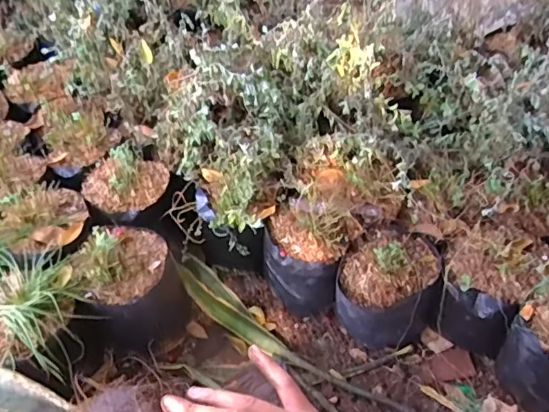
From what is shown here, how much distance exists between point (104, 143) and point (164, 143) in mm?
151

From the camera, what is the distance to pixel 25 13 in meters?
1.138

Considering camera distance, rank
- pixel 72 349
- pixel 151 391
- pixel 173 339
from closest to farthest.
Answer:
pixel 151 391
pixel 72 349
pixel 173 339

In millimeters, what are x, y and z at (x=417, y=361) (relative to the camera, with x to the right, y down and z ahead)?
(233, 254, 780)

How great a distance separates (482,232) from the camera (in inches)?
29.06

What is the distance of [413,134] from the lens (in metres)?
0.823

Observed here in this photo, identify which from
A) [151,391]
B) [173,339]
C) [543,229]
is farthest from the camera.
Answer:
[173,339]

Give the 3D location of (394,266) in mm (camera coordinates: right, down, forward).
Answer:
(179, 90, 716)

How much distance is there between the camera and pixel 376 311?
2.342 feet

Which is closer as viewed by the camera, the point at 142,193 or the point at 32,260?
the point at 32,260

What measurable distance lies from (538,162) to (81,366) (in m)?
0.815

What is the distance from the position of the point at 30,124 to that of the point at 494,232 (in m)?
0.914

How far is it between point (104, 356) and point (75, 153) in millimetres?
383

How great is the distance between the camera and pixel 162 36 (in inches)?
41.22

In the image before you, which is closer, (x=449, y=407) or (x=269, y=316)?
(x=449, y=407)

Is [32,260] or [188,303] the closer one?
[32,260]

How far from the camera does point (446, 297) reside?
0.717 meters

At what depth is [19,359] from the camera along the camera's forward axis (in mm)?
638

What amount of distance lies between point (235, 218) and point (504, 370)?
0.456 meters

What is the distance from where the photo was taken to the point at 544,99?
31.53 inches

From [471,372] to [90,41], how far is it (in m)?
0.974

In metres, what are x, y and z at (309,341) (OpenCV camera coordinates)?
(0.061, 0.235, 0.831)

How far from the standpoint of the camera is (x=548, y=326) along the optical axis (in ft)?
2.012
